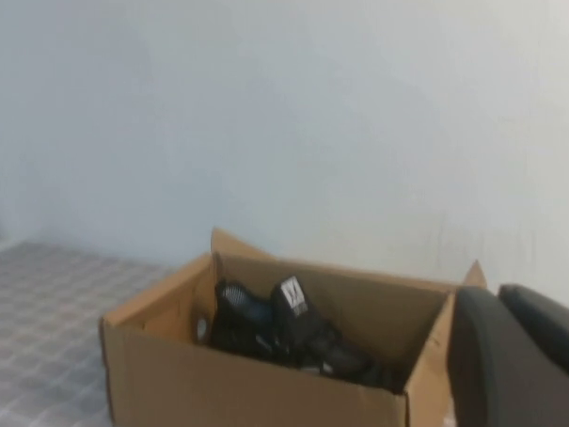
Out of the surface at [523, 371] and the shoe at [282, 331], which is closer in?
The surface at [523, 371], it seems.
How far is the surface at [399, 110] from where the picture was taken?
Somewhere near 76.4 centimeters.
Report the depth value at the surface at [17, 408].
61.7 centimeters or so.
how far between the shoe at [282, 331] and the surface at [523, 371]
Roughly 56.3 centimeters in a straight line.
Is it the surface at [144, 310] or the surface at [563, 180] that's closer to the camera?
The surface at [144, 310] is the nearer one.
